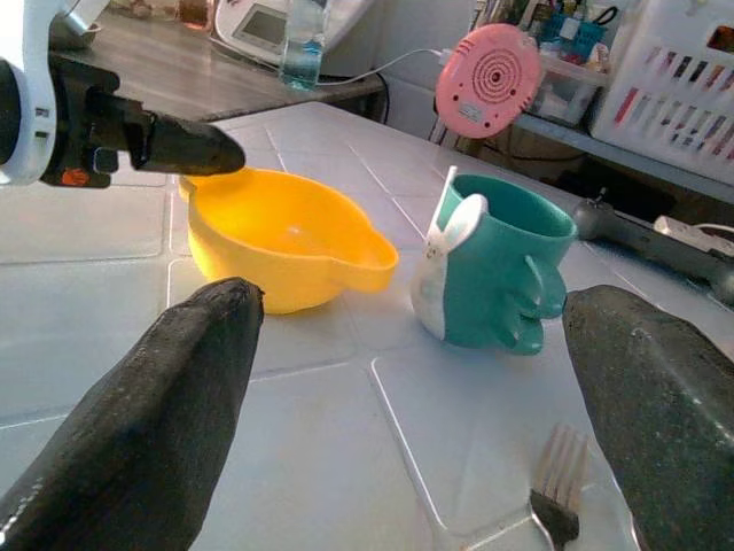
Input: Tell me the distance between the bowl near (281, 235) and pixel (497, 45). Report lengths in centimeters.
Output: 47.6
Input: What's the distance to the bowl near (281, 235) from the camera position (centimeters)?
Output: 32.3
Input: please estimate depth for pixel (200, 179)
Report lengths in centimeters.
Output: 27.4
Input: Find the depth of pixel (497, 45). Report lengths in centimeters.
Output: 62.9
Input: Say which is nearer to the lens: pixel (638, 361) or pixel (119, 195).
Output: pixel (638, 361)
